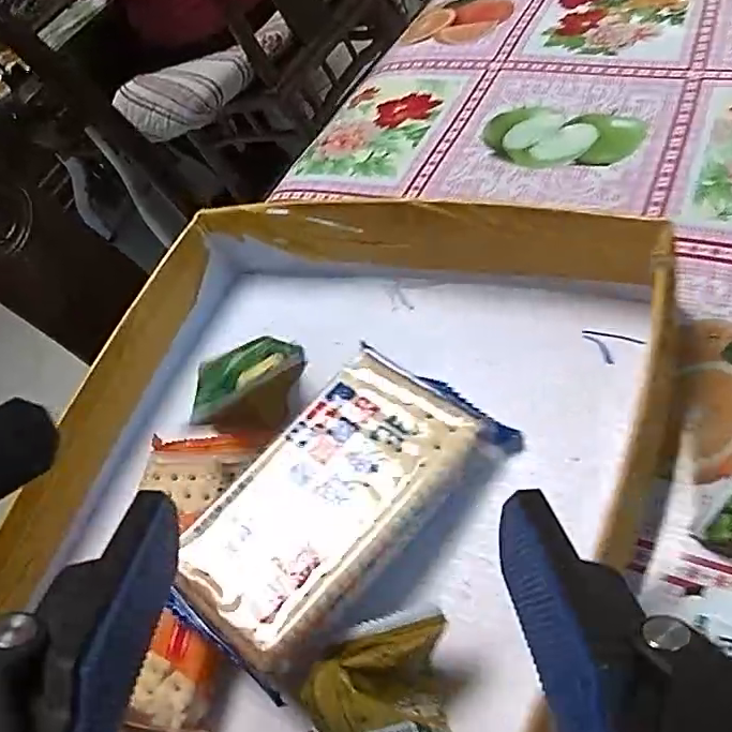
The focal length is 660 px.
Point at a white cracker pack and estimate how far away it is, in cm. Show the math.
Position in the image: (330, 495)
Edge pixels: (220, 631), (448, 395)
Span in pixels = sqrt((448 - 220)^2 + (631 - 395)^2) = 328 px
Actual span: about 10.3 cm
Distance = focal length * actual span / span in pixels = 660 * 10.3 / 328 = 20.7 cm
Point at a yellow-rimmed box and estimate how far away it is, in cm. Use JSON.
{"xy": [427, 219], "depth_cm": 24.7}
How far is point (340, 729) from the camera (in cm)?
15.2
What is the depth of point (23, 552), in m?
0.253
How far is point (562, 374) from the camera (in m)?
0.217
